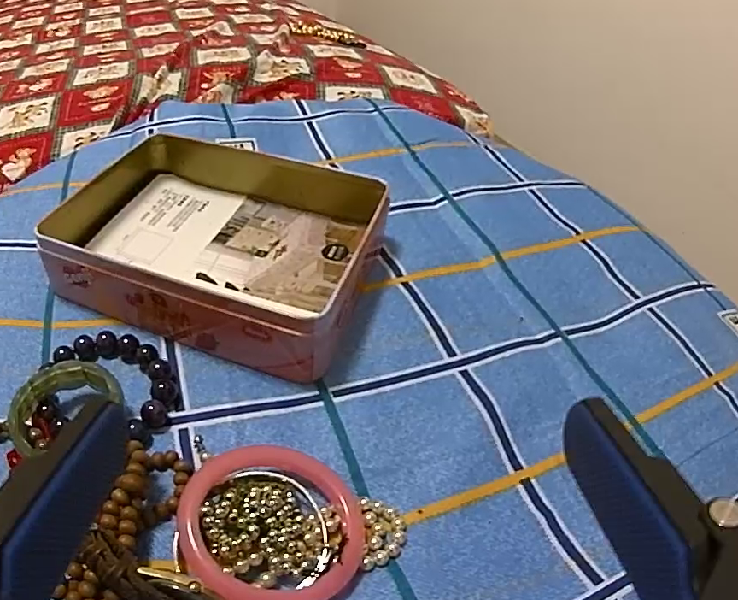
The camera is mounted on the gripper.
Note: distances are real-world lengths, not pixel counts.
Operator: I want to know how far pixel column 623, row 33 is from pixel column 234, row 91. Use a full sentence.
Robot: Measured in 3D, the distance from pixel column 623, row 33 to pixel column 234, row 91 is 1089 mm.
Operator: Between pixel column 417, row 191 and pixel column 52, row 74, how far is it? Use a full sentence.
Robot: The direct distance between pixel column 52, row 74 and pixel column 417, row 191 works out to 539 mm.
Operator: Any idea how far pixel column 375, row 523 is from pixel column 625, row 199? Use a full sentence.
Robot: Going straight from pixel column 375, row 523 to pixel column 625, row 199 covers 1344 mm.
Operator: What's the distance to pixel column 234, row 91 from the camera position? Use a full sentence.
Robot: Relative to the camera, pixel column 234, row 91 sits at a depth of 550 mm.
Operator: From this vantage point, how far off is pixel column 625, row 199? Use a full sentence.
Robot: From where the picture was taken, pixel column 625, row 199 is about 1303 mm away.
